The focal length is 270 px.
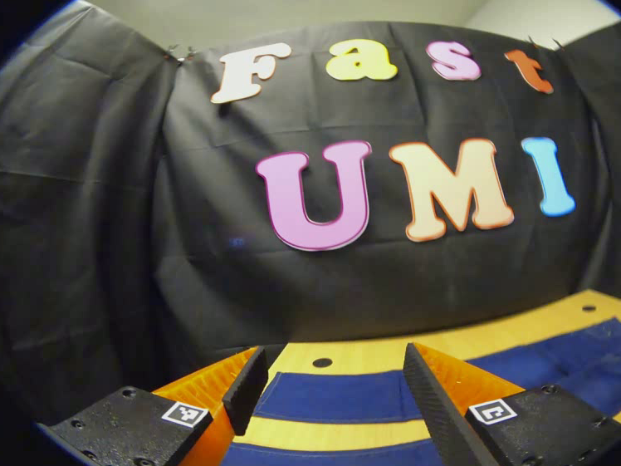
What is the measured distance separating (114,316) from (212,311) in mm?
343

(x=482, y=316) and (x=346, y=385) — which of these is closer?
(x=346, y=385)

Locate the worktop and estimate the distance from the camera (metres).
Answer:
(344, 433), 0.337 metres

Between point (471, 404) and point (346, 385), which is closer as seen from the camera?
point (471, 404)

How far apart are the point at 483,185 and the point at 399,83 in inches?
17.60

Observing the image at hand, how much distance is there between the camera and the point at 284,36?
790 millimetres

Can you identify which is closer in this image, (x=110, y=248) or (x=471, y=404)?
(x=471, y=404)

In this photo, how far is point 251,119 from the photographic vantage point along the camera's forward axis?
75.4 cm

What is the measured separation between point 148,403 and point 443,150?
80.1cm

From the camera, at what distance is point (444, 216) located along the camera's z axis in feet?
2.135

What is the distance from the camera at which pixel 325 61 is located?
73.8 cm

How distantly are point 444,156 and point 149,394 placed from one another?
789 mm

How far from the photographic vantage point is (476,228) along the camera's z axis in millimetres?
636

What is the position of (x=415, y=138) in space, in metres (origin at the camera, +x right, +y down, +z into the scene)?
(0.292, -0.307, 0.667)

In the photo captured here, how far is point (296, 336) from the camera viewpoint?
804 millimetres

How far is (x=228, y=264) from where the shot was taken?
776mm

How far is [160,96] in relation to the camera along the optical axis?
2.654ft

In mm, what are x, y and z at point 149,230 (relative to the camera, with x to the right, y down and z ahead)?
(-535, -11, 764)
